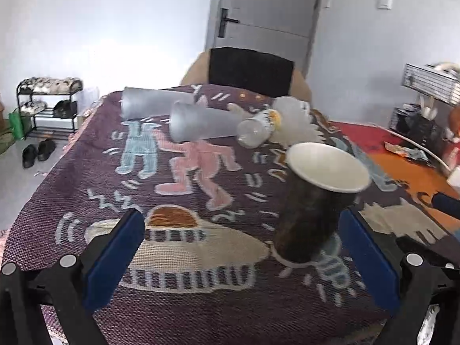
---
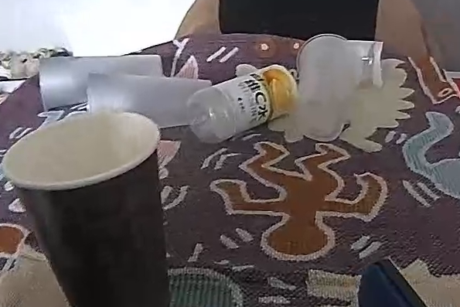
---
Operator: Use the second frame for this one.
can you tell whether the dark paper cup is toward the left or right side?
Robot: left
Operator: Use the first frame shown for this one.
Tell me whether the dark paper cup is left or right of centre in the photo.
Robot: right
